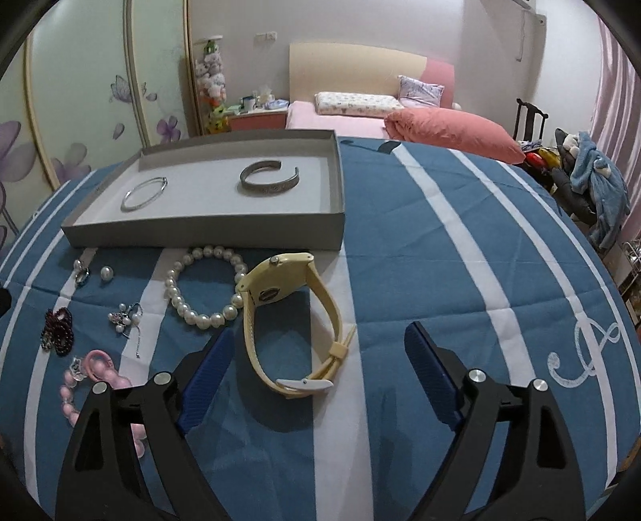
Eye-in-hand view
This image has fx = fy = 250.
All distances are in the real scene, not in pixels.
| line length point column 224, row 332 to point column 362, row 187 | 21.3 centimetres. |
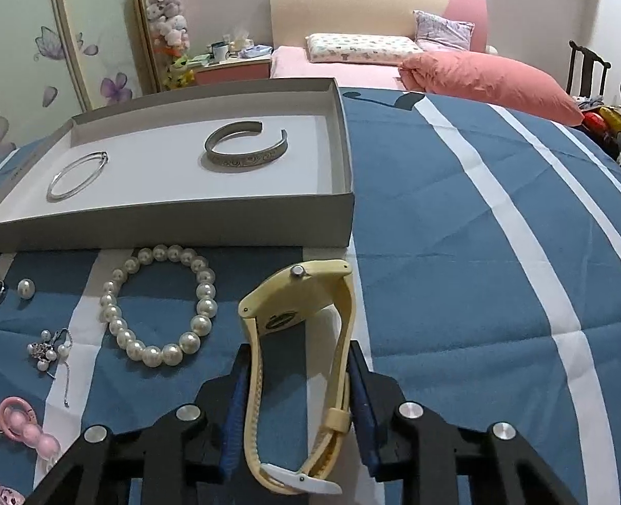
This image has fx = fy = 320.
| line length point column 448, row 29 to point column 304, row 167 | 211.1 centimetres. |
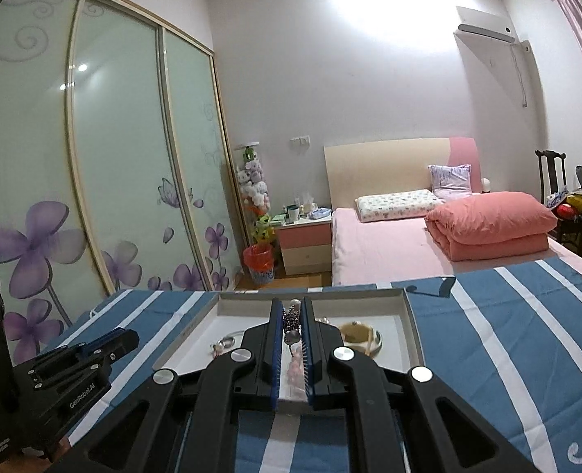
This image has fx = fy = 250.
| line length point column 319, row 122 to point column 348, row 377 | 228.3 centimetres. |
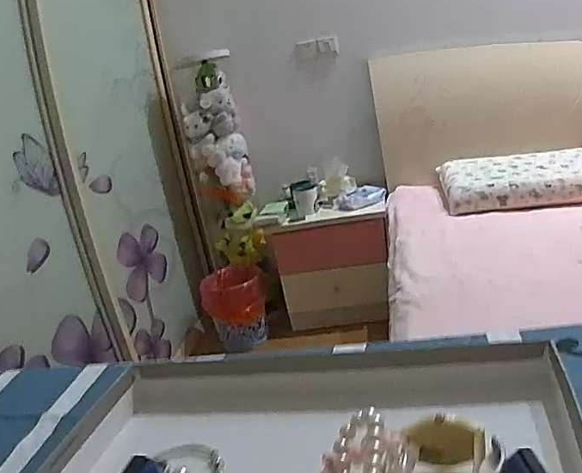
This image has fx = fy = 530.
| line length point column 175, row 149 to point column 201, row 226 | 39.6 centimetres. |
